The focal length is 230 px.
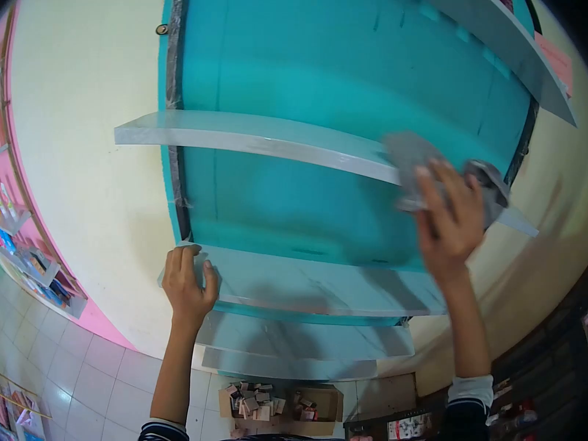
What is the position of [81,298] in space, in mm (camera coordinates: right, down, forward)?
(-893, 326, 589)

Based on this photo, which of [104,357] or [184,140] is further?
[104,357]

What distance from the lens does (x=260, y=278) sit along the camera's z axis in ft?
1.13

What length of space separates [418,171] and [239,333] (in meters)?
0.50

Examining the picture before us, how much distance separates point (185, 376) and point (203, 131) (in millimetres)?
341

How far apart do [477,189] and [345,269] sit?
0.27 meters

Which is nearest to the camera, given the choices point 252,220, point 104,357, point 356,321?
point 252,220

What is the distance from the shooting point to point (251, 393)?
84.1cm

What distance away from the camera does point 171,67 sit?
0.20 m

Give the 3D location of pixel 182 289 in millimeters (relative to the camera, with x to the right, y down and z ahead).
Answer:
(-144, 89, 257)

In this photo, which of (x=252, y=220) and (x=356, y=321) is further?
(x=356, y=321)

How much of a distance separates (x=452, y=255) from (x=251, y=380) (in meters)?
1.18

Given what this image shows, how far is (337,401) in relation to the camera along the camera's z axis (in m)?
0.99

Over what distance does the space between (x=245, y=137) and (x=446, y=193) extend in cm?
18.4

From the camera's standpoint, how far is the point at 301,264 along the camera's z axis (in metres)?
0.39

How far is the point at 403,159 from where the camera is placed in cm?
17.9

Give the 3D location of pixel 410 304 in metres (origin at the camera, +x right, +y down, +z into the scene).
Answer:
(0.213, 0.150, 0.351)

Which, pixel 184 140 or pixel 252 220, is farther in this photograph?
pixel 252 220

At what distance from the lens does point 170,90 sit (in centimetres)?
21.9

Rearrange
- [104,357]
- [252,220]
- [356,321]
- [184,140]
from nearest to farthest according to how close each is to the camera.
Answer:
[184,140], [252,220], [356,321], [104,357]

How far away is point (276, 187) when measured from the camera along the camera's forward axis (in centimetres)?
34.1

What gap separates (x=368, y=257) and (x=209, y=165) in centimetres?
33.7

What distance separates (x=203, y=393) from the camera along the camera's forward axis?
93.3 cm
